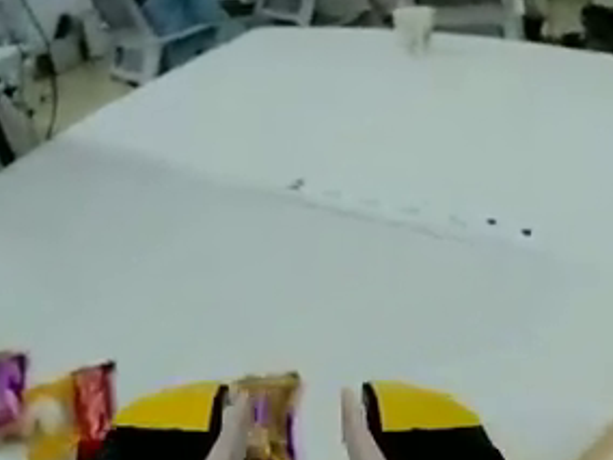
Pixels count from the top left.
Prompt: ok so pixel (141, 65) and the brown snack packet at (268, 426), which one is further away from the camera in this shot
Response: Pixel (141, 65) lies farther out.

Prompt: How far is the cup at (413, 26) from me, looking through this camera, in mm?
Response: It's about 724 mm away.

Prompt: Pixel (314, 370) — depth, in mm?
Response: It's 295 mm away.

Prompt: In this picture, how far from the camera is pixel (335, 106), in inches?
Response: About 24.3 in.

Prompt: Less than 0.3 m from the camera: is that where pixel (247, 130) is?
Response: no

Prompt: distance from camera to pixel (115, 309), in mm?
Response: About 357 mm from the camera.

